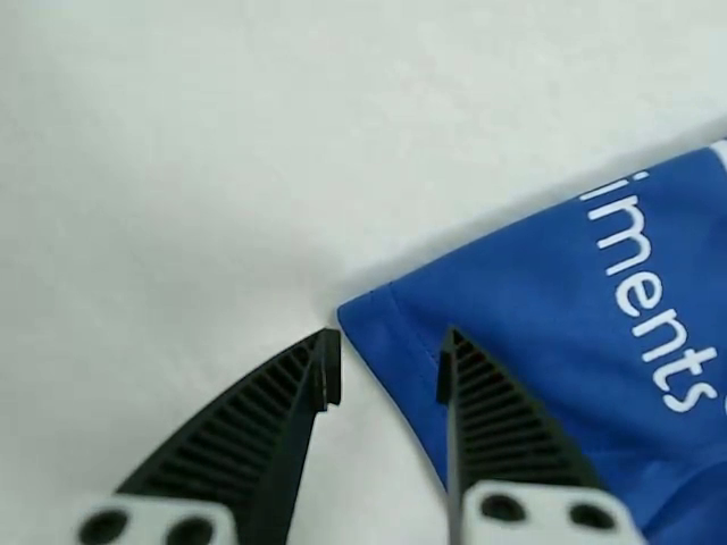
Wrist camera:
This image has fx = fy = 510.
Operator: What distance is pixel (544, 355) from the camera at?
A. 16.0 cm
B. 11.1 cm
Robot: A
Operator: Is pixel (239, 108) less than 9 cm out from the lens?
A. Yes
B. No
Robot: B
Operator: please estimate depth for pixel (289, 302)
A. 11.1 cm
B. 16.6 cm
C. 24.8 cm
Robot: B
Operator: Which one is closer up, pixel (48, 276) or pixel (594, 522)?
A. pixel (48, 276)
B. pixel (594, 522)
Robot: B
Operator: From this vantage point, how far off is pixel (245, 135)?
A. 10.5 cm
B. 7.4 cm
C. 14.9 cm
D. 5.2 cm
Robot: C
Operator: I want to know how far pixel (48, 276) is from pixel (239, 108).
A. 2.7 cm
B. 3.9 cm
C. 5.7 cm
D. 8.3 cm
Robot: D
